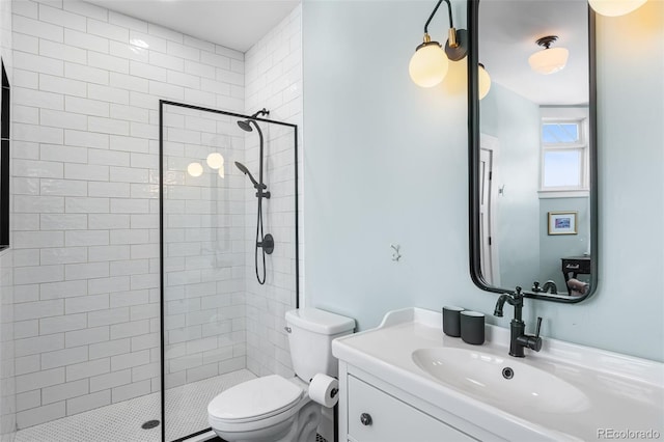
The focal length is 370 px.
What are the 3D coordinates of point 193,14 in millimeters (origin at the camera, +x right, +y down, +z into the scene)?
(-992, -1482, 2625)

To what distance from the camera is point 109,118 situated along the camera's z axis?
103 inches

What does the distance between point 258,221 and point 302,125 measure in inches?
27.7

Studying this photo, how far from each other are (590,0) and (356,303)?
61.5 inches

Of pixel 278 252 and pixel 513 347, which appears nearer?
pixel 513 347

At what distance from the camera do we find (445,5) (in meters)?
1.53

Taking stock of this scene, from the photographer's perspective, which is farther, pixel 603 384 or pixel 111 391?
pixel 111 391

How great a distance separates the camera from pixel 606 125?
1089 millimetres

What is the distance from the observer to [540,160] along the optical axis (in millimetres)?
1273

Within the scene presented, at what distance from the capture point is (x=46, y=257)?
237 centimetres

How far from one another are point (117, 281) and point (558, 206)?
271cm

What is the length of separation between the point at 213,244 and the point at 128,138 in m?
1.20

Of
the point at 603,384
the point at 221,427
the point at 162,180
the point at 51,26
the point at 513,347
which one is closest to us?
the point at 603,384

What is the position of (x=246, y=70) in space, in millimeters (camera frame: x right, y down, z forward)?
(-744, -1313, 3188)

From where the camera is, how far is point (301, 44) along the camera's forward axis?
8.08 ft

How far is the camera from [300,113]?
8.08 ft

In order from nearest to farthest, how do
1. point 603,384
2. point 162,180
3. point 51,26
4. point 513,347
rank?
point 603,384 < point 513,347 < point 162,180 < point 51,26

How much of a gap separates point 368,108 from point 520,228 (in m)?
0.98

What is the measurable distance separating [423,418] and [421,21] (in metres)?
1.57

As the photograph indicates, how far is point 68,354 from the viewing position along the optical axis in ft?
7.97

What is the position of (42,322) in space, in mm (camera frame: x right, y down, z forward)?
(-1857, 648, 2348)

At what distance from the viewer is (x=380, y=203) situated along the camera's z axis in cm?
184

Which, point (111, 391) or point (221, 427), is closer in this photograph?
point (221, 427)
